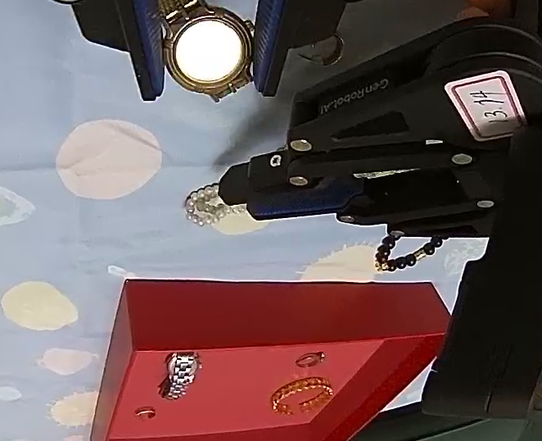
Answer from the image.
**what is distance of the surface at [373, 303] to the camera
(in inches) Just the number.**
13.4

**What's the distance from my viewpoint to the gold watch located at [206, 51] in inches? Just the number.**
4.6

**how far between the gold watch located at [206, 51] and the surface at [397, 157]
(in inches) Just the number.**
2.9

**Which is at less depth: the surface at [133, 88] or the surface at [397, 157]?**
surface at [397, 157]

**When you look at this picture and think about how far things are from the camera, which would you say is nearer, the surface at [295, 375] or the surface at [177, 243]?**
surface at [177, 243]

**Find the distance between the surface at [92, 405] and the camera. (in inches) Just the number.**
14.6

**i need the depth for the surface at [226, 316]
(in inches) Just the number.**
11.2

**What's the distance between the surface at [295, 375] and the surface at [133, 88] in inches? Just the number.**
12.1

